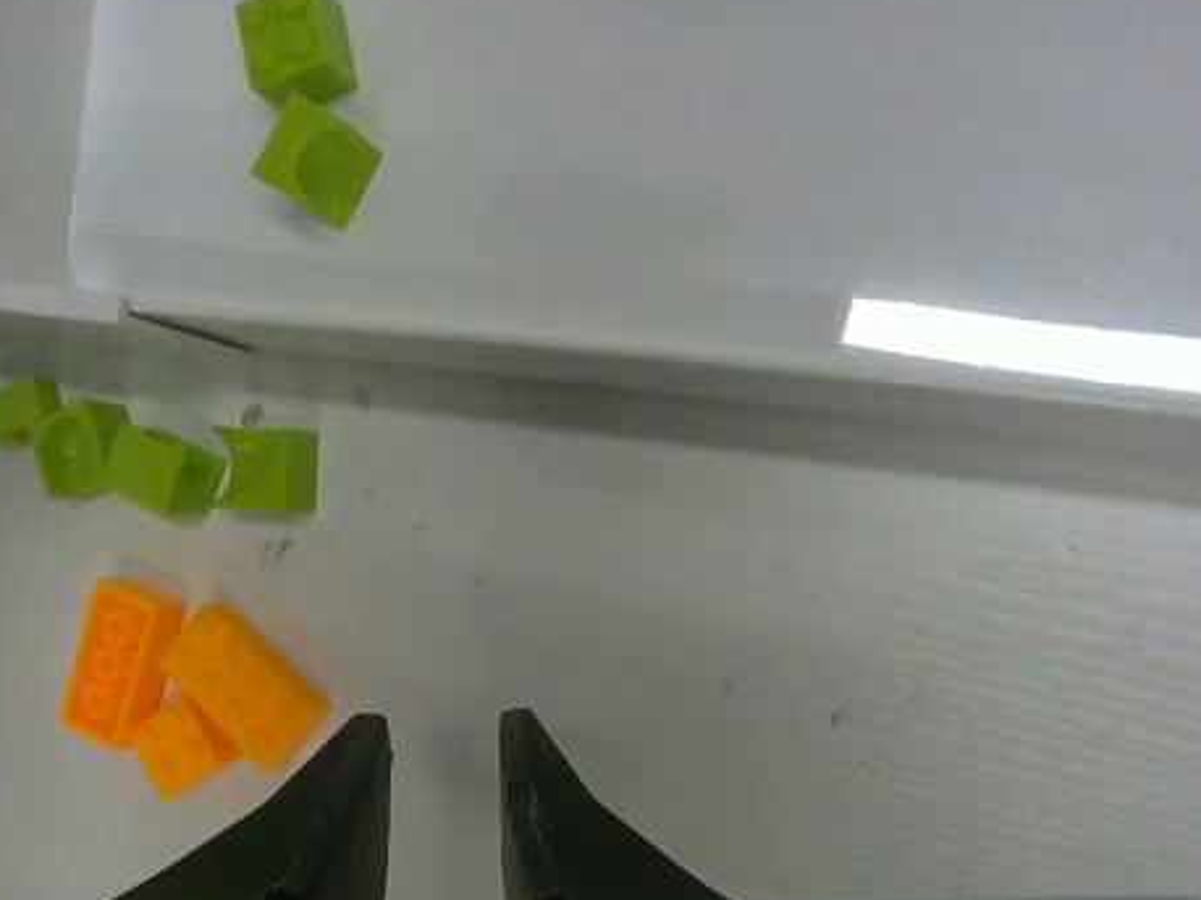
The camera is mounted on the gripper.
Question: Give an estimate of the overall length of the orange lego located at column 245, row 686. Measure in metres. Answer in a sentence.
Answer: The physical length of the orange lego located at column 245, row 686 comes to roughly 0.032 meters.

Question: what depth is the orange lego located at column 245, row 686 at
Measure in metres. Answer in a sentence.
Answer: Along the camera's viewing axis, the orange lego located at column 245, row 686 is 0.200 meters out.

Question: Tell me how wide the orange lego located at column 245, row 686 is. Measure in metres. Answer in a sentence.
Answer: A gripper closing on the orange lego located at column 245, row 686 needs an opening of about 0.018 meters.

Question: How much distance separates the camera from the orange elbow brick located at column 179, row 743, in metres? Answer in a sentence.
Answer: Seen from the camera, the orange elbow brick located at column 179, row 743 lies at a depth of 0.207 meters.

